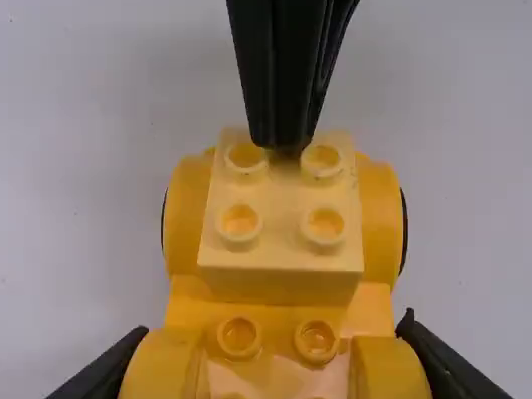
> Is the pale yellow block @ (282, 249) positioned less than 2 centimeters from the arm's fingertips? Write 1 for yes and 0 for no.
0
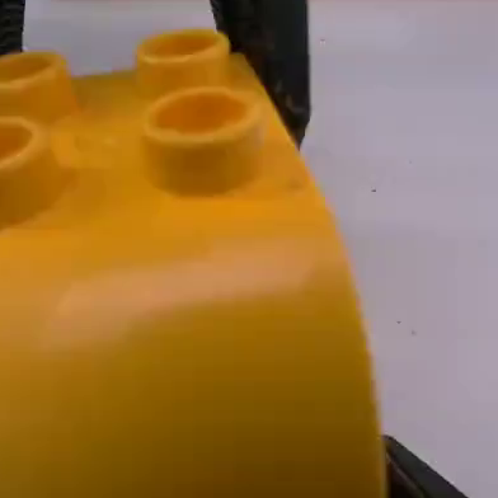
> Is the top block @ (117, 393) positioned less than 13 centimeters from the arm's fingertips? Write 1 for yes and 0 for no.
1
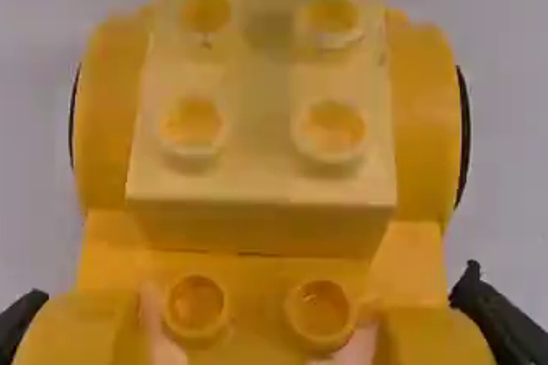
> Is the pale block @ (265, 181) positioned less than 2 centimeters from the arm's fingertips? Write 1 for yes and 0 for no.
0
